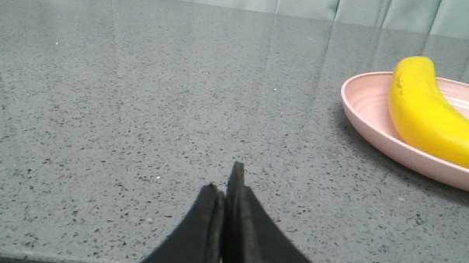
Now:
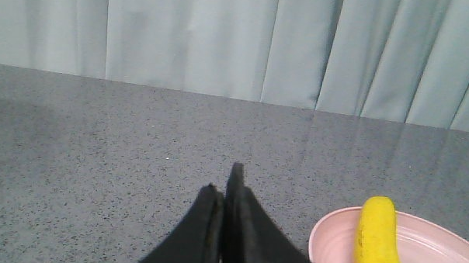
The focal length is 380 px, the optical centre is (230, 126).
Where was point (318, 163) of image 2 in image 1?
[342, 55]
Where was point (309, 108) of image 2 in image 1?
[328, 19]
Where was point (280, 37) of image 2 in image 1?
out of view
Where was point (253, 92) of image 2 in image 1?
[268, 2]
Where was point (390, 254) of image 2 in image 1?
[433, 90]
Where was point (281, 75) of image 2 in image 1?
out of view
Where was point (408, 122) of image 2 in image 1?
[433, 32]
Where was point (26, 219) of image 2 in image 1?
[34, 74]
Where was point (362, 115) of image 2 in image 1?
[384, 25]
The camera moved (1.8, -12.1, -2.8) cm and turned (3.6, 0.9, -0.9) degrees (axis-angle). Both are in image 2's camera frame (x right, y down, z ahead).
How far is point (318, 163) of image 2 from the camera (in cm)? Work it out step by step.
In image 1: (342, 55)
Lens distortion: small
Corrected for the turn = (342, 55) rotated by (-3.6, -0.9, 0.9) degrees = (335, 81)
Parallax in y = 81 - 163 = -82 px
Pixels from centre = 81 - 126 = -45 px
Depth = (focal length * move down - pixels from centre * move ahead) / parallax = (380 * (-12.1) - (-45) * (-2.8)) / (-82) = (-4598 - 126) / (-82) = -4724 / (-82) = 57.6 cm
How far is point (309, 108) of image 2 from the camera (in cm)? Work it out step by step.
In image 1: (328, 19)
Lens distortion: small
Corrected for the turn = (328, 19) rotated by (-3.6, -0.9, 0.9) degrees = (322, 46)
Parallax in y = 46 - 108 = -62 px
Pixels from centre = 46 - 126 = -80 px
Depth = (focal length * move down - pixels from centre * move ahead) / parallax = (380 * (-12.1) - (-80) * (-2.8)) / (-62) = (-4598 - 224) / (-62) = -4822 / (-62) = 77.8 cm
